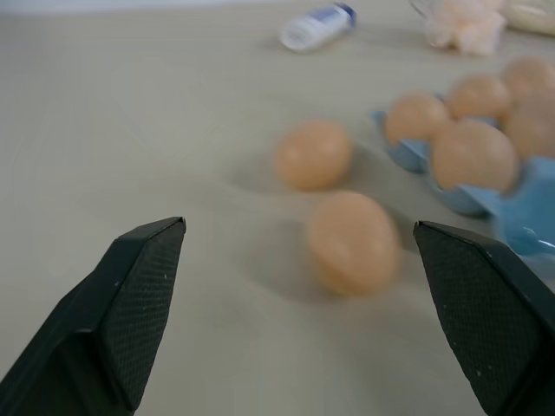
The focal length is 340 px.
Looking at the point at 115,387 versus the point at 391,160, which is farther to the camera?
the point at 391,160

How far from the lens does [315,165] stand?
195 millimetres

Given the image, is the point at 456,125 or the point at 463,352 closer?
the point at 463,352

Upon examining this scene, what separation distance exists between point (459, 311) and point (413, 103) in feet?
0.503

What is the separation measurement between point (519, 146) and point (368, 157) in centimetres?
8.7

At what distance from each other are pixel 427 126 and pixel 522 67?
0.091m

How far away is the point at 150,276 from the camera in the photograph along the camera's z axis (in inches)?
2.99

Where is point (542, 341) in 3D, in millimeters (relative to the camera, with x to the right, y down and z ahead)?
(45, 22, 56)

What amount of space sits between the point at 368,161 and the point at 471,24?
26.3 cm

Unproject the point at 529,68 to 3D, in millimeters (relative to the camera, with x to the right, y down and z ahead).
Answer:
(166, -91, 218)

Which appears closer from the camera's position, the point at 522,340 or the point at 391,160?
the point at 522,340

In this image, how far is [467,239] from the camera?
7.7cm

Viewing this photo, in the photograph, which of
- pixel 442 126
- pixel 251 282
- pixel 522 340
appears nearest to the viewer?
pixel 522 340

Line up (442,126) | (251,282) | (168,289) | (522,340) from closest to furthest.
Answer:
(522,340), (168,289), (251,282), (442,126)

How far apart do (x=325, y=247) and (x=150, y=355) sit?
0.079 meters

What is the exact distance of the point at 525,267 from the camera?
68 mm

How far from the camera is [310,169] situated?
0.196 m

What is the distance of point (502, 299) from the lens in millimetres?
64

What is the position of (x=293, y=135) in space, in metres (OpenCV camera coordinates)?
(0.011, -0.042, 0.198)

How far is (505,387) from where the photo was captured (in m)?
0.063

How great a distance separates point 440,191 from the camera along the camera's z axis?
0.605ft

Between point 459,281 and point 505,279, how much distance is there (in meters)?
0.015

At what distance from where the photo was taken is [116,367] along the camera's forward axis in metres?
0.061
